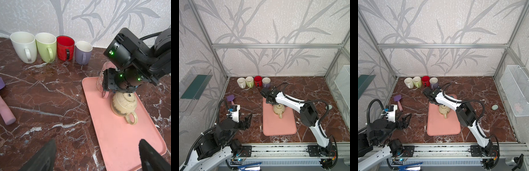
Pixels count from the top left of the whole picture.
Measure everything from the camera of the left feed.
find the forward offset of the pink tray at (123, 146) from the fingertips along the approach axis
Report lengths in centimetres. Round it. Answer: Something like 17 cm.
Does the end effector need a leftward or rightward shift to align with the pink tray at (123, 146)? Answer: Confirmed: right.
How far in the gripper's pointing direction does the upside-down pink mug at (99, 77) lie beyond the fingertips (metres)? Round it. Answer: Roughly 0.36 m ahead of the tips.
